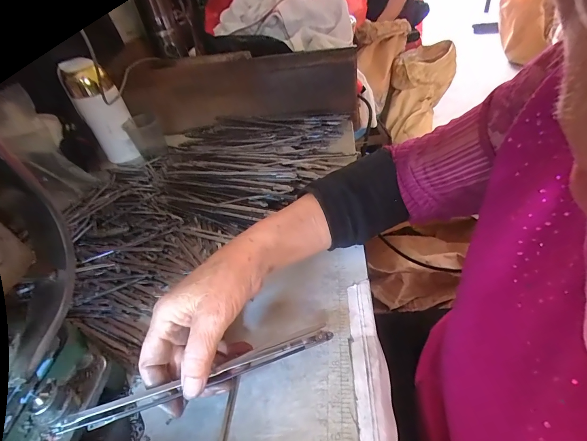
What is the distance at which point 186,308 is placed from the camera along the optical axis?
224 millimetres

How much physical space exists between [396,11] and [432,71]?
0.370 metres

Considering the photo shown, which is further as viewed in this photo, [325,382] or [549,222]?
[325,382]

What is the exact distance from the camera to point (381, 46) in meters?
1.484

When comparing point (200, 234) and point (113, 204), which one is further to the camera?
point (113, 204)

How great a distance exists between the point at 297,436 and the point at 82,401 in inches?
6.14

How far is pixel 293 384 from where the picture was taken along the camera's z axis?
0.245 metres

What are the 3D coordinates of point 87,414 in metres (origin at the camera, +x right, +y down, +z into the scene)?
(-0.133, 0.124, 0.199)

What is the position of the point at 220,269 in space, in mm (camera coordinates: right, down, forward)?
(-54, 37, 232)

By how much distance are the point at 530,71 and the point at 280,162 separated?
28.2 cm

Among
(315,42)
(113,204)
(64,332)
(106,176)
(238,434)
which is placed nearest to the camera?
(238,434)

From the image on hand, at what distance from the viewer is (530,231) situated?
197 mm

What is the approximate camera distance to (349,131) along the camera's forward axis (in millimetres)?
544

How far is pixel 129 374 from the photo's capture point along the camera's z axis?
0.267m

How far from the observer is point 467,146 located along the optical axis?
0.253 m

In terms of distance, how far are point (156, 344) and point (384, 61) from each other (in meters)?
1.639

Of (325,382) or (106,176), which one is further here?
(106,176)

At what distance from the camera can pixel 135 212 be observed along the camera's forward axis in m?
0.406

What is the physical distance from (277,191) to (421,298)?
381 millimetres

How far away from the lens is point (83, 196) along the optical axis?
1.462 feet

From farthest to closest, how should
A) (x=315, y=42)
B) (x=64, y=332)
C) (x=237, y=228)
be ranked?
(x=315, y=42) → (x=237, y=228) → (x=64, y=332)

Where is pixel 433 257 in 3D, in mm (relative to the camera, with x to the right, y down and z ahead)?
(232, 62, 511)

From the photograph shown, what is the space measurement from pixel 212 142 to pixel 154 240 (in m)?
0.215
